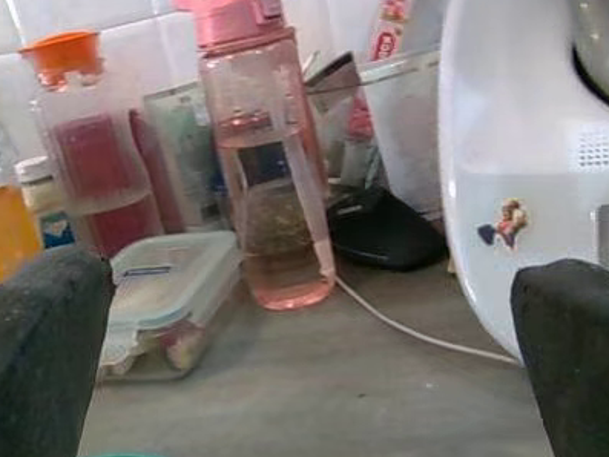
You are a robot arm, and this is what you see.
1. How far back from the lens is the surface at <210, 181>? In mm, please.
Looks like 654 mm.
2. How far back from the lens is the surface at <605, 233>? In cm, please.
I'd say 34 cm.
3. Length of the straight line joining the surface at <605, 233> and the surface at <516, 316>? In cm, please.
They're about 27 cm apart.
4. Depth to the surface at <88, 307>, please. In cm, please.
It's 9 cm away.
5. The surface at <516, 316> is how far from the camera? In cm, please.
Close to 10 cm.
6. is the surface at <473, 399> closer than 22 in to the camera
yep
